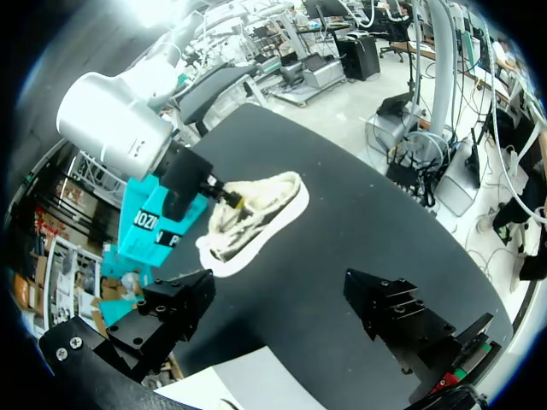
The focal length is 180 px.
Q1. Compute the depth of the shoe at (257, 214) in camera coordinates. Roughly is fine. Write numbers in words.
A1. twelve inches

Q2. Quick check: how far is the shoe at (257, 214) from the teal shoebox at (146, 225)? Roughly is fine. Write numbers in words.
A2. thirteen inches

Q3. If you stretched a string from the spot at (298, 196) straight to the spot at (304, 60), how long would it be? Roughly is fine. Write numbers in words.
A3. seventy-six inches

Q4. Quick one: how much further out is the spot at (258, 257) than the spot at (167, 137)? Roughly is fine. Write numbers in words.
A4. six inches

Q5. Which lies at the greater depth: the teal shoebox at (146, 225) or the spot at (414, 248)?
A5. the teal shoebox at (146, 225)

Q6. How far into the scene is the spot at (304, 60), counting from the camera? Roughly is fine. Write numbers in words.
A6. fifty-six inches

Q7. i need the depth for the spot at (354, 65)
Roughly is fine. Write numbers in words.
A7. fifty-six inches

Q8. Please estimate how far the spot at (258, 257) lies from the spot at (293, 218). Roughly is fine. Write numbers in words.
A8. four inches

